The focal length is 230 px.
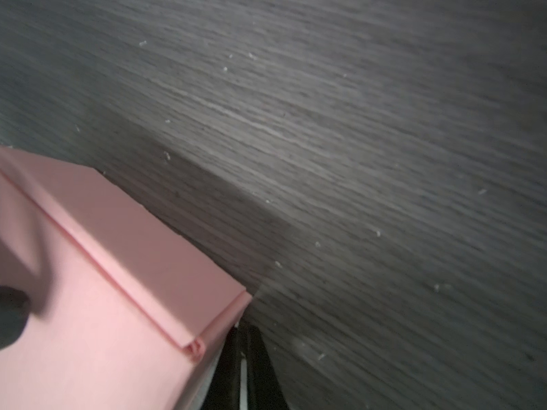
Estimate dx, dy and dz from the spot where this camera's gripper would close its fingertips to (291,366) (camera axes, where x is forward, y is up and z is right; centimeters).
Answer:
(0.1, -1.0, 2.0)

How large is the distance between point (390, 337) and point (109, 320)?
0.093 m

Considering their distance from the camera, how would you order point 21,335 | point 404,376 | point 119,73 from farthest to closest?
1. point 119,73
2. point 404,376
3. point 21,335

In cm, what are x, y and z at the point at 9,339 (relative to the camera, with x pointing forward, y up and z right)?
(6.0, -3.9, -8.1)

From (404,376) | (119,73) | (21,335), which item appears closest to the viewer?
(21,335)

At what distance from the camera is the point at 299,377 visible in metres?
0.093

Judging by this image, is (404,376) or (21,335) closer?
(21,335)

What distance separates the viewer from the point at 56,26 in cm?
11.6

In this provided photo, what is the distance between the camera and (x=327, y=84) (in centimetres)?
9.0

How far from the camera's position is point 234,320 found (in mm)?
81

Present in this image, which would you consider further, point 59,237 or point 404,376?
point 404,376

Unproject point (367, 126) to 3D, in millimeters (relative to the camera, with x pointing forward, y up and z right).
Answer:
(87, 26, 33)

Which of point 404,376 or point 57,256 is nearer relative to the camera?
point 57,256

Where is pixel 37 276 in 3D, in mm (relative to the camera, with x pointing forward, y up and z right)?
(66, -22, -78)

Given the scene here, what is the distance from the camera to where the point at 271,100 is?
0.094m

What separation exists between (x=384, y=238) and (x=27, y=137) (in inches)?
7.81

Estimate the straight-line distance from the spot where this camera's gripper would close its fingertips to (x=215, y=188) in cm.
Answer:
6.0

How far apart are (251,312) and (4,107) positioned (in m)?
0.194

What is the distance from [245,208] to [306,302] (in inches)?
1.67

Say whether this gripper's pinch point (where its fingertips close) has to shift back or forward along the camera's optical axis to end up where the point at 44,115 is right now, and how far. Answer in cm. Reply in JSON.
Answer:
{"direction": "forward", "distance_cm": 2.6}

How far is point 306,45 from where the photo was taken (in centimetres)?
9.1

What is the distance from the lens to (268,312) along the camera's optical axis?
0.095 meters

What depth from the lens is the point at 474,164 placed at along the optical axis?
0.269 ft

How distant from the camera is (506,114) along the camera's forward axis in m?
0.080

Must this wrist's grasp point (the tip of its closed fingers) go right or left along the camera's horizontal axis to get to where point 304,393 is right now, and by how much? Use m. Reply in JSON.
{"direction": "right", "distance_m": 0.025}

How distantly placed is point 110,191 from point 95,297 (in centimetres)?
5.5
